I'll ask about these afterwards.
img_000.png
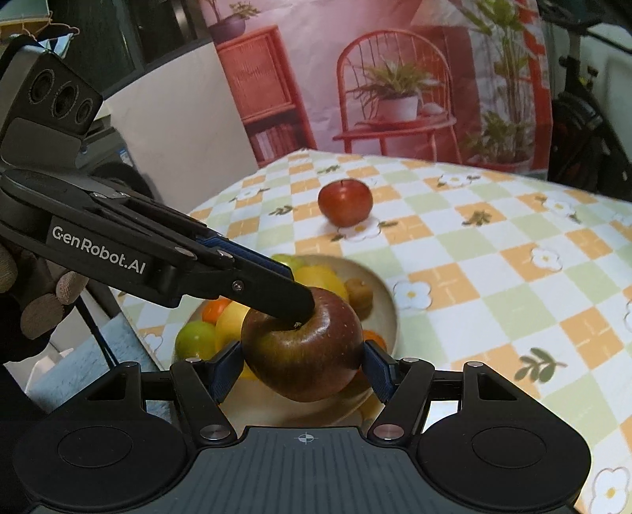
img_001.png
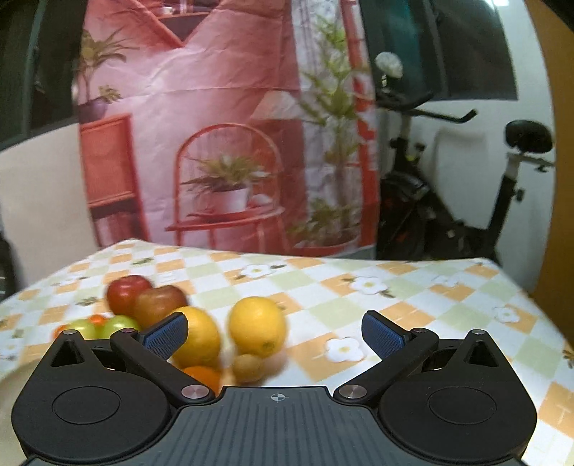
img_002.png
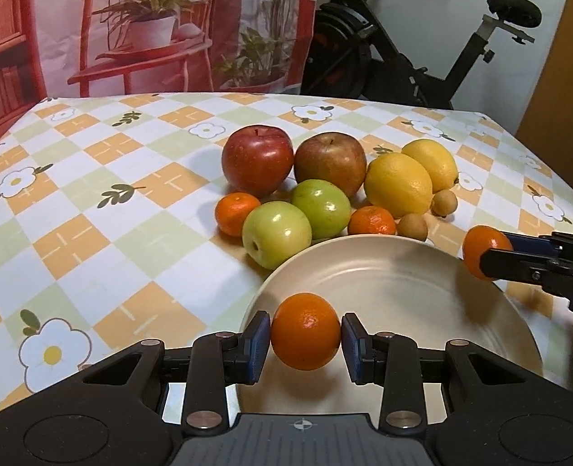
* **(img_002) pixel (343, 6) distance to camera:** 1158 millimeters.
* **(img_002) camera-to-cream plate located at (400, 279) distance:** 241 millimeters.
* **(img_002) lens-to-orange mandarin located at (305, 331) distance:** 138 millimeters.
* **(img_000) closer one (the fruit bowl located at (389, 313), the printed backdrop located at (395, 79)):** The fruit bowl.
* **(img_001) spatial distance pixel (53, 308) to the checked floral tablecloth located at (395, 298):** 527 millimeters.
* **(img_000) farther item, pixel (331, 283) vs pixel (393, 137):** Pixel (393, 137).
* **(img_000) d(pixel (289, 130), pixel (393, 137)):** 361 millimeters.
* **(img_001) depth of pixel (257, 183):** 1002 millimeters.
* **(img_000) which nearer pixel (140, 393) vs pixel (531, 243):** Pixel (140, 393).
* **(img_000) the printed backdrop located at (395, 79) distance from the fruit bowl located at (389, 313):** 911 millimeters.
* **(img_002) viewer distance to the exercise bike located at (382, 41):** 1159 millimeters.
